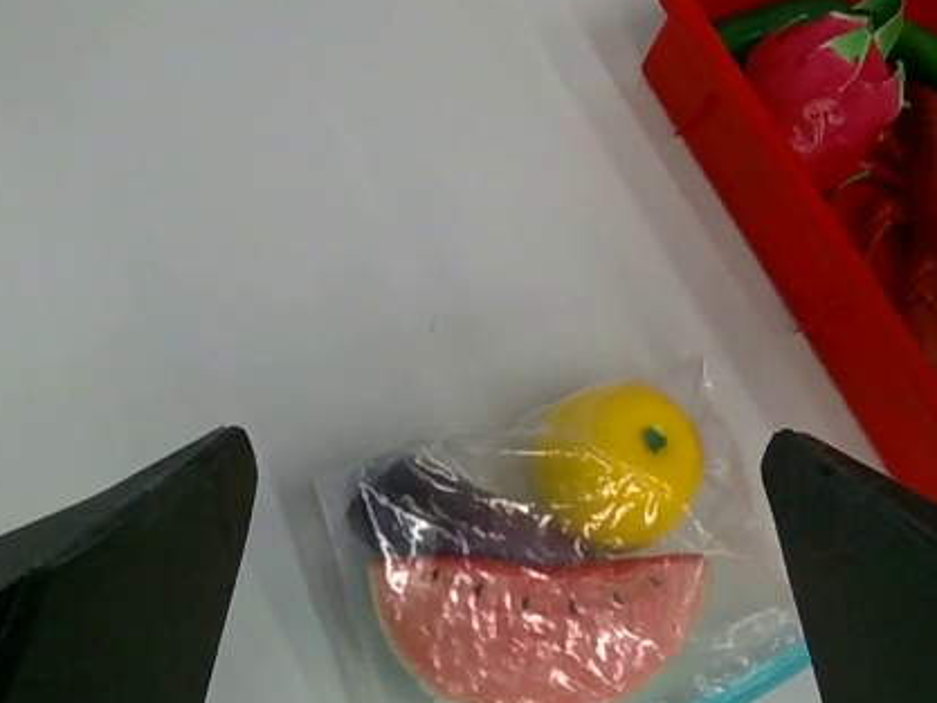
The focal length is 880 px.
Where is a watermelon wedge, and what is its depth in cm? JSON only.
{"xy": [506, 641], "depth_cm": 36.0}
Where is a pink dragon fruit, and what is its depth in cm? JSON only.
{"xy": [821, 72], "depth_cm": 49.1}
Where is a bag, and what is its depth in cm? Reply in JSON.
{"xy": [565, 600], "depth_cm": 37.1}
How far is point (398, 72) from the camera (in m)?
0.51
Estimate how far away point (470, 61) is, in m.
0.54
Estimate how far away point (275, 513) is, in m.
0.40
